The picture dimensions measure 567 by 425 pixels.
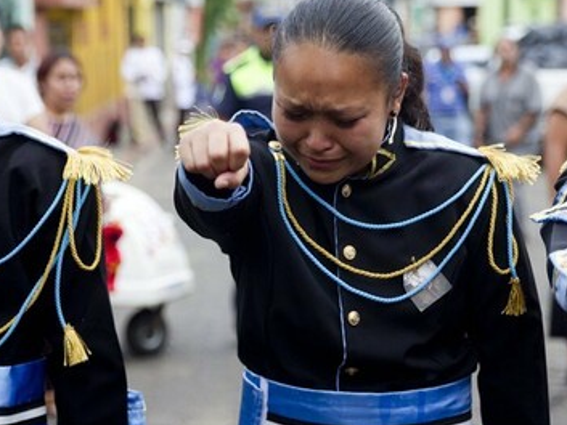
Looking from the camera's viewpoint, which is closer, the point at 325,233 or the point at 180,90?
the point at 325,233

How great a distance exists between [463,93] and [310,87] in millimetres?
11767

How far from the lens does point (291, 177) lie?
3.17 metres

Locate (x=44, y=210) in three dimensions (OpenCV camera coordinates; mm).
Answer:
(-466, -3, 3062)

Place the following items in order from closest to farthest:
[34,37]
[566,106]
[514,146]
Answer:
[566,106] → [514,146] → [34,37]

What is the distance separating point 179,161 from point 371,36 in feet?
1.43

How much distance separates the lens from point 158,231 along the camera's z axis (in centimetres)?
902

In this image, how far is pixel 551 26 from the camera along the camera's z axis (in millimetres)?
25098

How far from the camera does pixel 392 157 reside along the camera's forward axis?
126 inches

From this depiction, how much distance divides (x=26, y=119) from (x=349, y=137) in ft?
15.1

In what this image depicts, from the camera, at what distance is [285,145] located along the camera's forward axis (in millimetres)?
3031

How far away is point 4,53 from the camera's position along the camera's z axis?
17.6m

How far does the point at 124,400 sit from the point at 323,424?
40 cm

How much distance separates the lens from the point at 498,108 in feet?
38.5

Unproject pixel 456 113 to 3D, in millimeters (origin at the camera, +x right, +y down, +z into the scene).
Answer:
(1575, -904, 14187)

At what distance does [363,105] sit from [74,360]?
0.74 m

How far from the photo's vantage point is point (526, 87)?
459 inches

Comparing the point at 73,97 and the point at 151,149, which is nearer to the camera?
the point at 73,97

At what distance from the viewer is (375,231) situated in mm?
3152

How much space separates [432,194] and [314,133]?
0.36 m

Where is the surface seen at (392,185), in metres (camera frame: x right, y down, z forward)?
(0.22, -0.06, 3.17)

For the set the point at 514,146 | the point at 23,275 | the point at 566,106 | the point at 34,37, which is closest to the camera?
the point at 23,275
